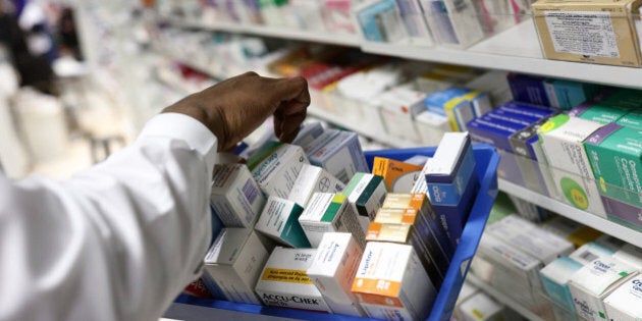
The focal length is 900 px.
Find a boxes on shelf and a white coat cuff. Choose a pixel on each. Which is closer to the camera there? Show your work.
Boxes on shelf: pixel (571, 161), depth ≈ 117.5 cm
White coat cuff: pixel (183, 134), depth ≈ 99.3 cm
Comparison: 99.3 < 117.5
Closer to the camera: white coat cuff
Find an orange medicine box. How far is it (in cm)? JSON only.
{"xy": [396, 173], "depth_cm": 115.8}
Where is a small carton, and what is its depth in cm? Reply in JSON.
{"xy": [452, 181], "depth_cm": 104.1}
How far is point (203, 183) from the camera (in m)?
0.989
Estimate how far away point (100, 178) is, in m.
0.935
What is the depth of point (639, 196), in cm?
109.1
